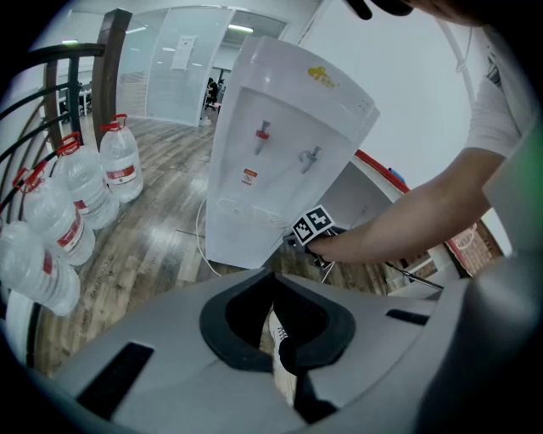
- From the camera's point of view, is the dispenser seen at 280,162 or the point at 202,217 farther away?
- the point at 202,217
- Does the gap between the lens and the point at 271,219 exceed 0.2 m? (yes/no)
- yes
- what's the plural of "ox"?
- oxen
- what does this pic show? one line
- A wide-angle gripper camera view of an office-like area with a white water cooler, a row of large water bottles, and a person's arm holding a marker-tagged device.
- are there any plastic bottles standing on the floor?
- Yes, there are large clear ones on the left.
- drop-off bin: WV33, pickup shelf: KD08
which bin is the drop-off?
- WV33
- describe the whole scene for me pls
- A fisheye view of an indoor space with a wood-look floor, where a white water dispenser with a red and a blue-grey tap stands in the middle. Big clear bottles with red caps are lined up along a dark railing on the left, with frosted glass panels behind. On the right, someone's arm reaches in, holding a device with black-and-white square markers.
